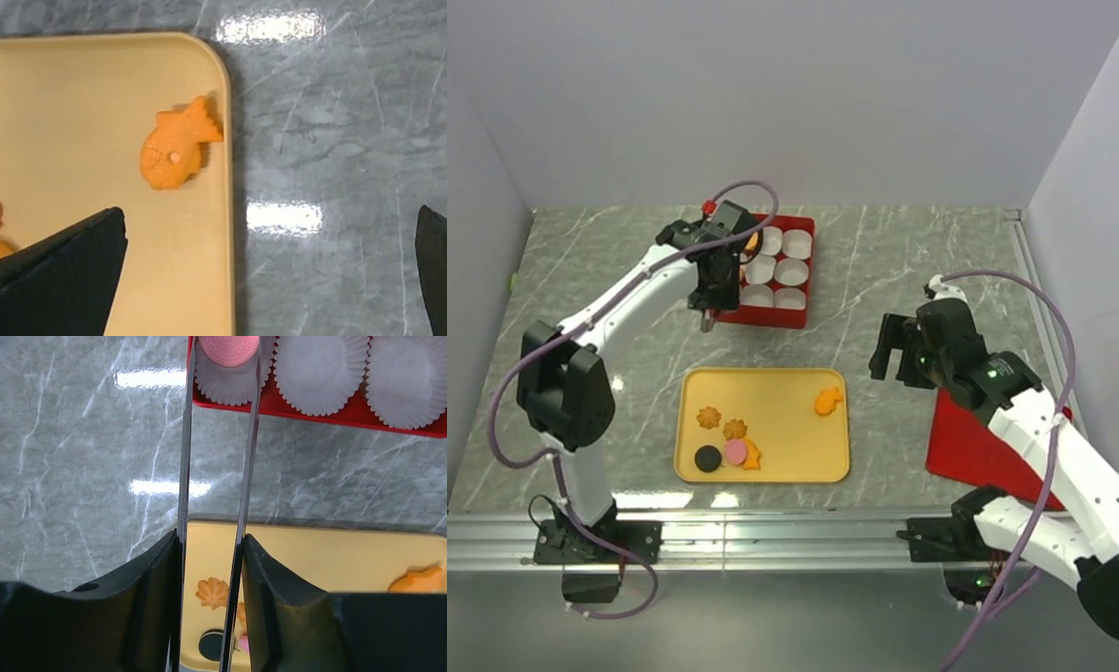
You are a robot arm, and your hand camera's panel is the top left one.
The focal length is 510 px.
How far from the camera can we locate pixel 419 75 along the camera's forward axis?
26.3 centimetres

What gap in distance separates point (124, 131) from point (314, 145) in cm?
12.4

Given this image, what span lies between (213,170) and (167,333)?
11.7 cm

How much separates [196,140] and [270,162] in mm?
45

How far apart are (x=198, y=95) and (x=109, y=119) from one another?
66 mm

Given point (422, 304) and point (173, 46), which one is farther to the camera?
point (173, 46)

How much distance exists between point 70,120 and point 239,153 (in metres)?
0.120

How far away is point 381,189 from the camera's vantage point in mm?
281

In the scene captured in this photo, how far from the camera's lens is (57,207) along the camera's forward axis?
0.366m

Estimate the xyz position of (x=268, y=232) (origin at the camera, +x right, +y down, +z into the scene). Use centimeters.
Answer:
(2.8, 3.9, 31.1)

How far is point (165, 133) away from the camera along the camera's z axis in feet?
1.003

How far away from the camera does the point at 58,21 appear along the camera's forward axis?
345 millimetres

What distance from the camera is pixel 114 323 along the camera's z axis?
363 mm

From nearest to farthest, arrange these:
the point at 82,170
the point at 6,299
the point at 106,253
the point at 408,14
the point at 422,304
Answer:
the point at 6,299
the point at 106,253
the point at 408,14
the point at 422,304
the point at 82,170

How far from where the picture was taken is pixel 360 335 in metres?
0.299

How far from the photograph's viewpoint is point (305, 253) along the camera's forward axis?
30.5 cm

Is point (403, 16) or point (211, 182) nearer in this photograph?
point (403, 16)

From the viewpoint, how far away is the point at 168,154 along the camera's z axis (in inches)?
12.14

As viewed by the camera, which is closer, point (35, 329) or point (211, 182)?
point (35, 329)

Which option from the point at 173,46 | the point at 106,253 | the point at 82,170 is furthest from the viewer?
the point at 82,170

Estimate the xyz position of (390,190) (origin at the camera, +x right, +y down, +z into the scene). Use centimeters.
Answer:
(9.5, 1.3, 27.9)

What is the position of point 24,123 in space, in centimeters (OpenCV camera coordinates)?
(-13.5, -3.1, 36.5)

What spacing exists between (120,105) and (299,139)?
11.8 cm
